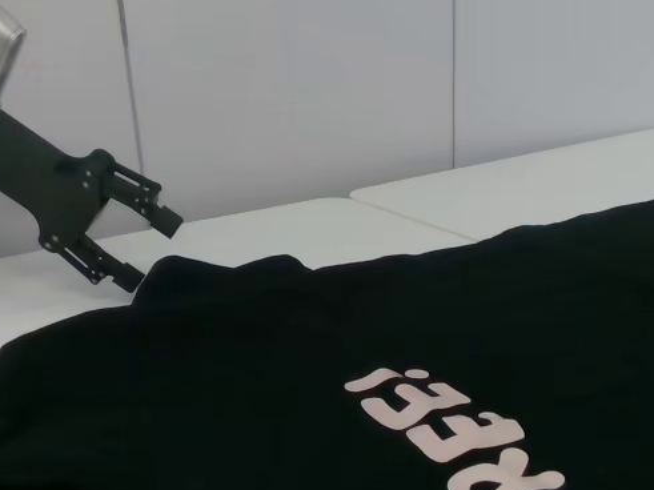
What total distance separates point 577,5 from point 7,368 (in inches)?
33.20

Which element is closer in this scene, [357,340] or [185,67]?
[357,340]

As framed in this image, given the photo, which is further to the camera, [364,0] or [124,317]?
[364,0]

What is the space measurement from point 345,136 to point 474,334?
0.476 m

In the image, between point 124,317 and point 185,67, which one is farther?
point 185,67

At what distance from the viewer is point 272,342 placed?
509mm

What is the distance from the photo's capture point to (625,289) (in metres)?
0.579

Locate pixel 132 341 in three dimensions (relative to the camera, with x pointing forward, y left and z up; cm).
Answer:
(51.5, 12.4, -6.2)

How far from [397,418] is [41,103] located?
21.44 inches

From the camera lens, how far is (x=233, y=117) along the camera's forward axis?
88.2cm

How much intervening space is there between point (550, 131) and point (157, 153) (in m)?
0.528

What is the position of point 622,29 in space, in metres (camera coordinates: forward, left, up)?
(1.078, -0.389, 0.284)

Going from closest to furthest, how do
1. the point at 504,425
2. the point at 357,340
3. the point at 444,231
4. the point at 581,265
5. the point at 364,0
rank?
the point at 504,425 < the point at 357,340 < the point at 581,265 < the point at 444,231 < the point at 364,0

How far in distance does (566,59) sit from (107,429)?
83.5 centimetres

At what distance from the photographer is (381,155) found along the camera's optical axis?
977 mm

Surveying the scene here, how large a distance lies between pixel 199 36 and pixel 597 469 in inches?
24.57

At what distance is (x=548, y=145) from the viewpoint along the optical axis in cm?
108.3

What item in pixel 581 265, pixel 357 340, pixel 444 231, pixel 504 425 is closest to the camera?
pixel 504 425

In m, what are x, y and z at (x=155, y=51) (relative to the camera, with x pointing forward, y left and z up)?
(0.826, 0.177, 0.200)

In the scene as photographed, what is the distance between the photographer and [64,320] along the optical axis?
1.786ft

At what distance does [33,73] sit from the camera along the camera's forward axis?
783 millimetres

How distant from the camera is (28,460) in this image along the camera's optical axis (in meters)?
0.388

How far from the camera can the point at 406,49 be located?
950 millimetres
